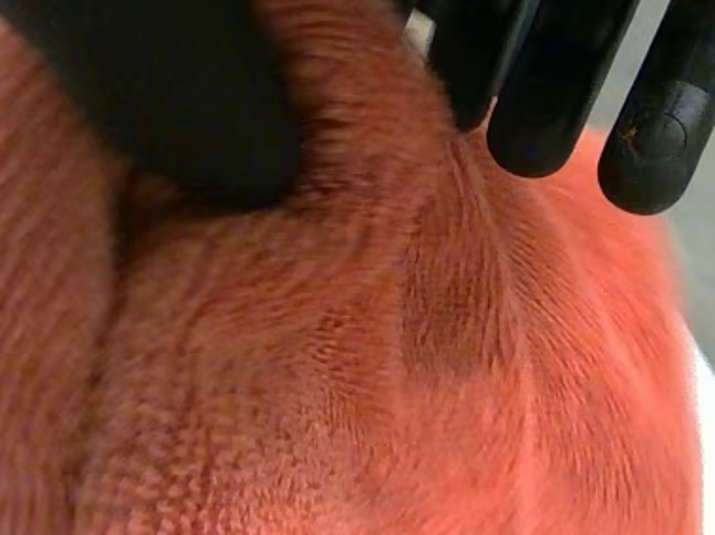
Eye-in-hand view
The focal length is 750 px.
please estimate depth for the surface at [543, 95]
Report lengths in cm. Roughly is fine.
12 centimetres.
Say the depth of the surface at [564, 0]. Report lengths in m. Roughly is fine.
0.12 metres.
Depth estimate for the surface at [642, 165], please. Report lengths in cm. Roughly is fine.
11 centimetres.
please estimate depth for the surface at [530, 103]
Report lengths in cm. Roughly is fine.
12 centimetres.
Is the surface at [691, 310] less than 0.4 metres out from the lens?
No.
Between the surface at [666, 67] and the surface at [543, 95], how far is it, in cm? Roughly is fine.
2 centimetres.
